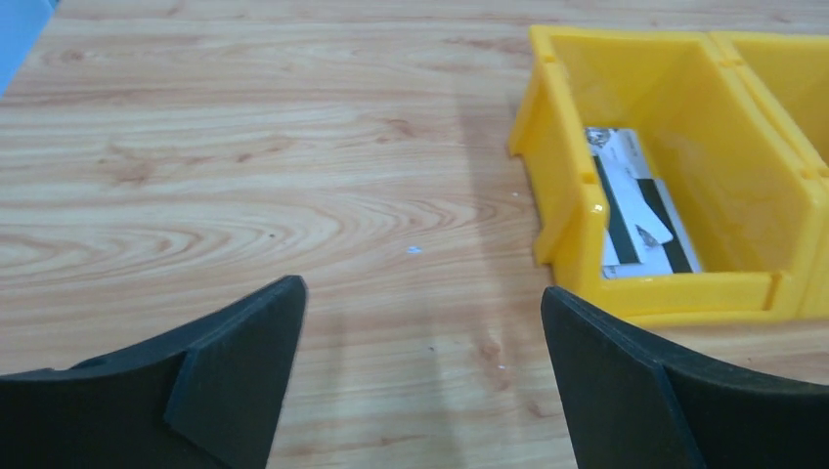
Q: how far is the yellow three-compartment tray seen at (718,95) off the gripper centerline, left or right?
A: Right: 17 centimeters
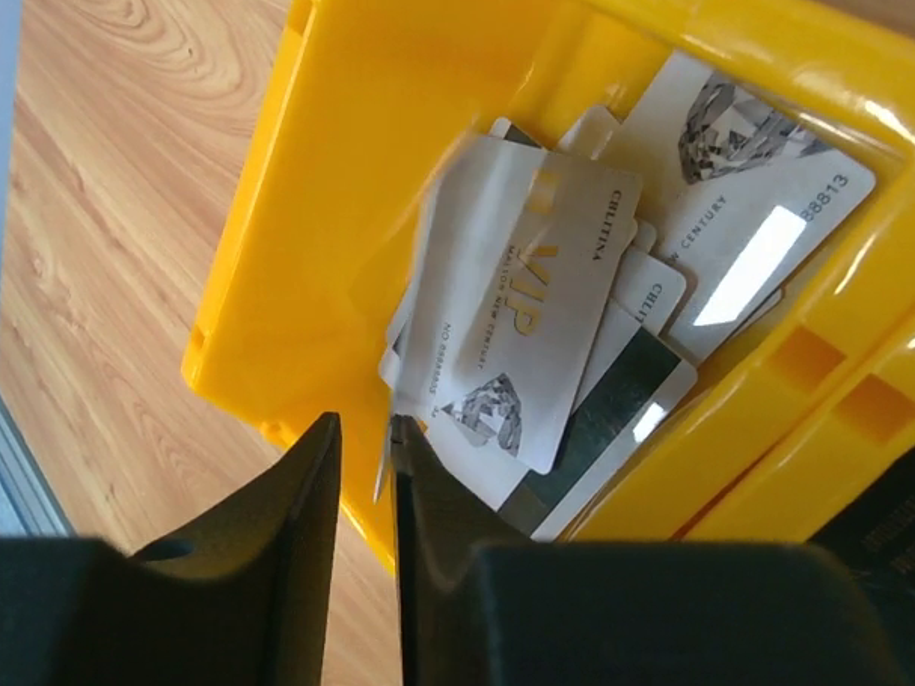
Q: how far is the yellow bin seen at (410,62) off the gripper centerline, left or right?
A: Right: 1 centimeter
